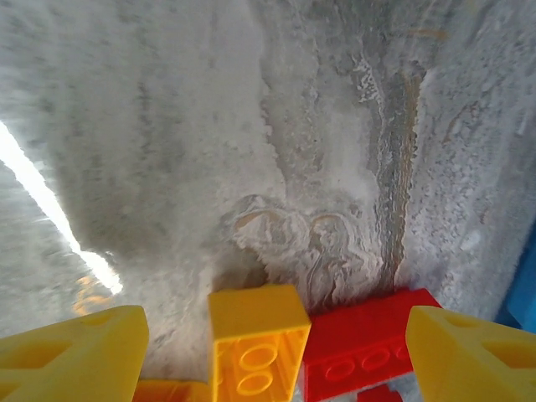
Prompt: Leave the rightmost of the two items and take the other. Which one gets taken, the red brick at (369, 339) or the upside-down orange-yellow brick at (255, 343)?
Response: the upside-down orange-yellow brick

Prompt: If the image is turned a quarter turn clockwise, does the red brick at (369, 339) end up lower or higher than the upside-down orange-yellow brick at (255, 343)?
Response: lower

